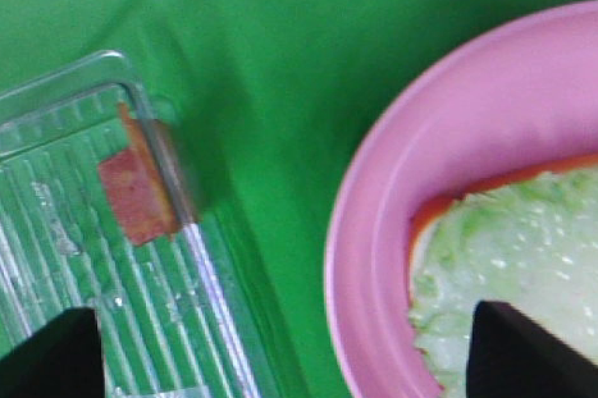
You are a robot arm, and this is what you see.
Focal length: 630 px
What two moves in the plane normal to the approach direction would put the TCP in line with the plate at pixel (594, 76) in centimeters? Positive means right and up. (+11.8, +2.6)
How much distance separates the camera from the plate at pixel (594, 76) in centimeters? 23.7
